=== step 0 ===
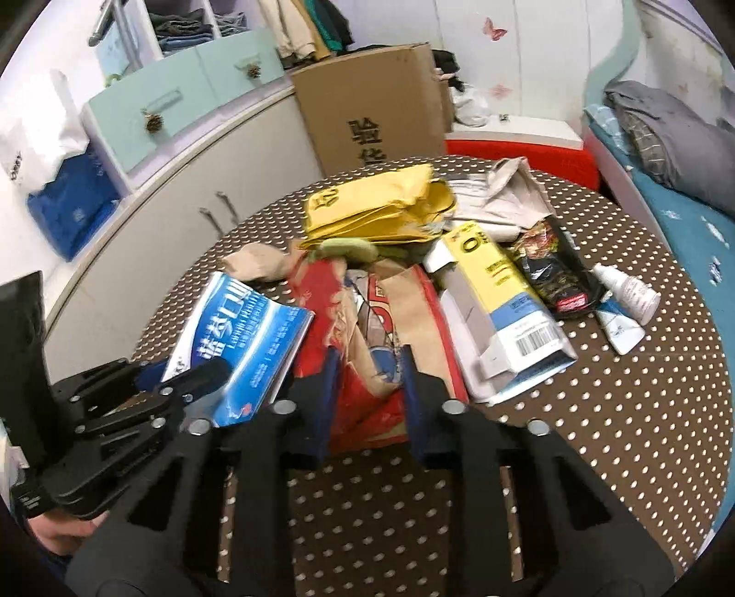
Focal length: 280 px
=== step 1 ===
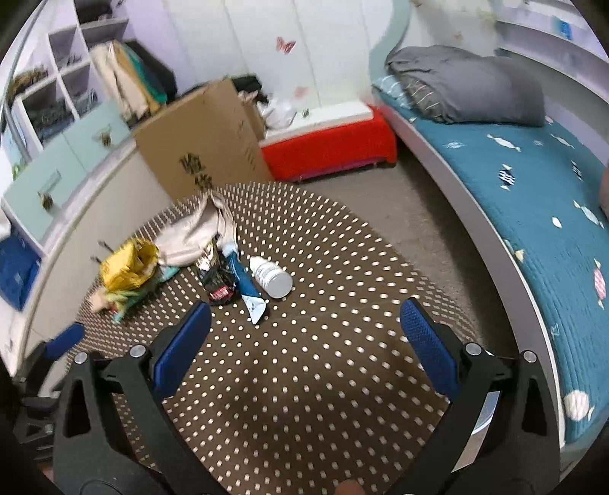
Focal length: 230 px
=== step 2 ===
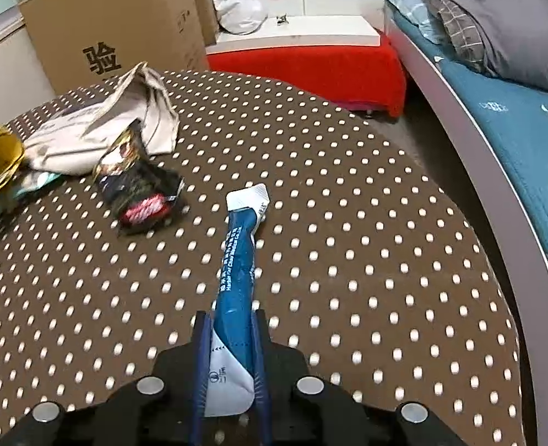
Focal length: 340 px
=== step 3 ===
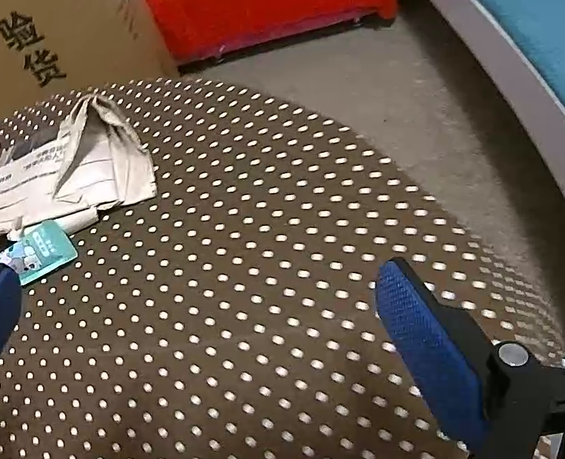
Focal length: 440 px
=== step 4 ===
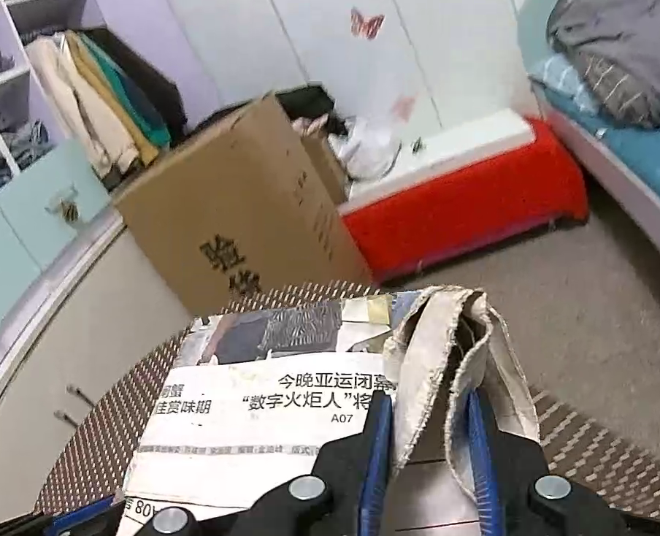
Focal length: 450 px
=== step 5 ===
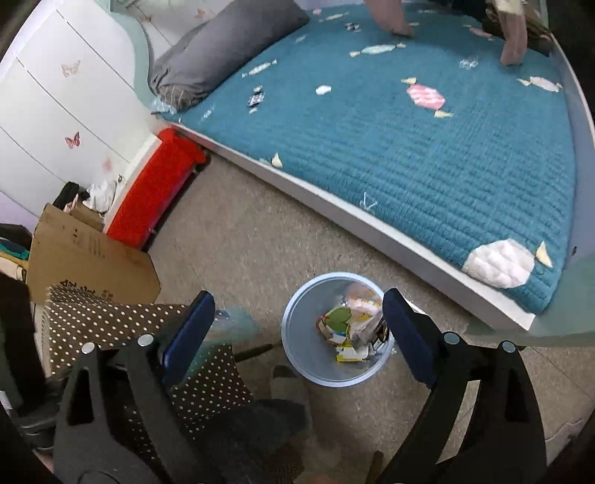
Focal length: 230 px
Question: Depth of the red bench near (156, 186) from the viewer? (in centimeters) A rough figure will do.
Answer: 120

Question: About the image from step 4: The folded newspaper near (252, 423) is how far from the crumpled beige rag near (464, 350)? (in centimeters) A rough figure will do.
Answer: 7

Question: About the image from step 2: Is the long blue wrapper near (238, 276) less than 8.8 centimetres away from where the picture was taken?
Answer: no

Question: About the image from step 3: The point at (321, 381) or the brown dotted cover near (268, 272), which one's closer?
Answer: point at (321, 381)

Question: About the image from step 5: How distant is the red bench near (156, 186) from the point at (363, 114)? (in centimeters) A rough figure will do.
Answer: 128

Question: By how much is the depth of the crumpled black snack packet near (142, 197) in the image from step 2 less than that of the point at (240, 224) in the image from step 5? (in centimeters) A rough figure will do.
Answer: 87

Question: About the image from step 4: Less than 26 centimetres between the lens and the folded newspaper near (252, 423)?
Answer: yes

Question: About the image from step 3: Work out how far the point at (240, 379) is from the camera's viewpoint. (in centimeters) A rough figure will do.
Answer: 21

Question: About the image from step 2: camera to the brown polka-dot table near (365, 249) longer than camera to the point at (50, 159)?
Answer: no

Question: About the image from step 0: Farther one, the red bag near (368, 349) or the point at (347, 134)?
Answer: point at (347, 134)

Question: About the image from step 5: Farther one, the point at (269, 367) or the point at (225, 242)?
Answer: point at (225, 242)

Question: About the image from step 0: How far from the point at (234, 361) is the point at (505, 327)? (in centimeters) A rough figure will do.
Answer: 16

